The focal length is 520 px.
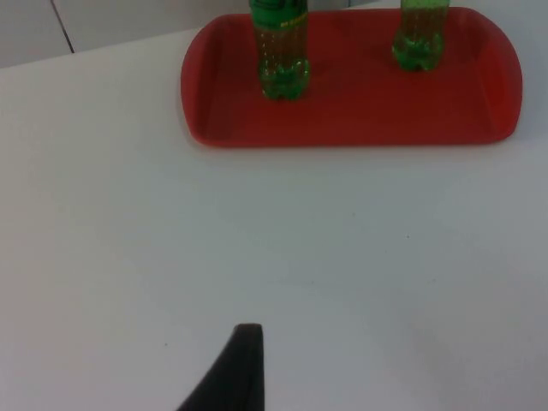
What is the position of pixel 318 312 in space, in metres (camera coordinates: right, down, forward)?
(0.035, 0.082, 0.440)

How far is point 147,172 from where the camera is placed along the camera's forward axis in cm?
55.9

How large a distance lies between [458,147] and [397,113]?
3.07 inches

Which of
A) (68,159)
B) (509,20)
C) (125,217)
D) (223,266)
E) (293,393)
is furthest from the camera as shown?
(509,20)

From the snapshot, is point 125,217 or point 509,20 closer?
point 125,217

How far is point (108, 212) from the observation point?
52.6 cm

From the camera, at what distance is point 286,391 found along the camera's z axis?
400mm

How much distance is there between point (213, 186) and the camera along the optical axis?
0.54m

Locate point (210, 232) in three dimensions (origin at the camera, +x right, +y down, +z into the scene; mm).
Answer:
(-64, 17, 502)

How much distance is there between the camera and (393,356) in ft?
1.35

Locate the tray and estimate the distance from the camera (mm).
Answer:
[343, 110], 597 mm

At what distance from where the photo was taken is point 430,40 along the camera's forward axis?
2.011ft

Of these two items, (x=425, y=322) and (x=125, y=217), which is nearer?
(x=425, y=322)

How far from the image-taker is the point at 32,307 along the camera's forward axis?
46.2cm

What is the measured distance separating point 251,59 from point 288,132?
148 mm

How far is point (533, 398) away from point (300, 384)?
170mm

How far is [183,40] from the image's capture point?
71.7 centimetres

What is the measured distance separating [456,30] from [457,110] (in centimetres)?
15.5
